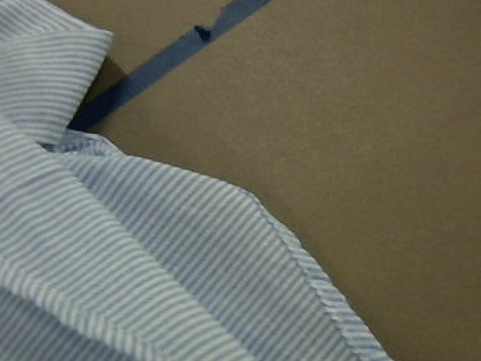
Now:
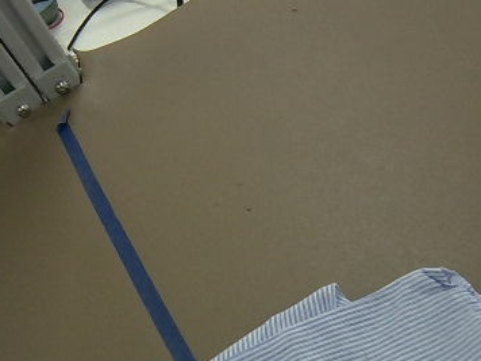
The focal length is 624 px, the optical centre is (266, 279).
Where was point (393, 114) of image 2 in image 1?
out of view
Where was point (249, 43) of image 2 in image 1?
out of view
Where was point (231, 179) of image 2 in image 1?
out of view
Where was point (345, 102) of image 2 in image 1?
out of view
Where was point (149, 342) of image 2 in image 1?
out of view
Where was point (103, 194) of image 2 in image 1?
out of view
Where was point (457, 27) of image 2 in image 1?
out of view
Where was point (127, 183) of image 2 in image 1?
out of view
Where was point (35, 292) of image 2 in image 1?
out of view
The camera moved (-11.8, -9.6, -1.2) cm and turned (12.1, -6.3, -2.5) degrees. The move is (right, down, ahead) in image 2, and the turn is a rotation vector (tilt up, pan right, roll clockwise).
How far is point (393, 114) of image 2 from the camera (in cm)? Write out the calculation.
Same point in image 1: out of view, so can't triangulate
Depth ≈ 36.7 cm
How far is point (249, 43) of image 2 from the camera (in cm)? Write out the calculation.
Same point in image 1: out of view, so can't triangulate
Depth ≈ 43.8 cm
